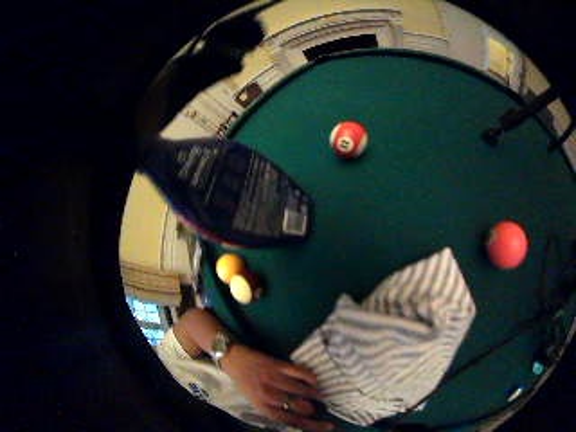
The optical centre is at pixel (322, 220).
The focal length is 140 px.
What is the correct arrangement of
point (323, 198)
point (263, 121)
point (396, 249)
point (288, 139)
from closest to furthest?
point (396, 249) → point (323, 198) → point (288, 139) → point (263, 121)

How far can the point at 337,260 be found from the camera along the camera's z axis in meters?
0.178

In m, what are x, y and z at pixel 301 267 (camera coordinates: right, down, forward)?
(-0.031, 0.070, 0.197)

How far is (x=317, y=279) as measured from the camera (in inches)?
7.16

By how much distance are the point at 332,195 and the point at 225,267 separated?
224 millimetres

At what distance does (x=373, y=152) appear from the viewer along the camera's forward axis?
0.198 m

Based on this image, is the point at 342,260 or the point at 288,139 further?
the point at 288,139

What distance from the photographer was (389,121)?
200 millimetres

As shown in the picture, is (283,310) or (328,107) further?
(328,107)

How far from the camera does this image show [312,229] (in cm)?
20.2

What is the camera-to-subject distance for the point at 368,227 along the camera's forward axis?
17.2 centimetres

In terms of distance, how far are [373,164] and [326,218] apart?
0.110 meters

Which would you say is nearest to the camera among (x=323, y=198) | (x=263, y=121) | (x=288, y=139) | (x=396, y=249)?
(x=396, y=249)

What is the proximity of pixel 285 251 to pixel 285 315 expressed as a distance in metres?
0.108

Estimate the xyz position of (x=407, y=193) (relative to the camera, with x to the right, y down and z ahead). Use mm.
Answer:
(113, -36, 160)

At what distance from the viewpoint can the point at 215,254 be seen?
30.3 cm

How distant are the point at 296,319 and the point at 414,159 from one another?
0.989ft

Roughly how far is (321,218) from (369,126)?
0.196 meters

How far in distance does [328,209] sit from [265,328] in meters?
0.242

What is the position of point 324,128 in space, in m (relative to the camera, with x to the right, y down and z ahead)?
(0.005, -0.201, 0.261)

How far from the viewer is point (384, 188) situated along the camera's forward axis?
0.176 m

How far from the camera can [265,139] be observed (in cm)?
35.6

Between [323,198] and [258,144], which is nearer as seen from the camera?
[323,198]
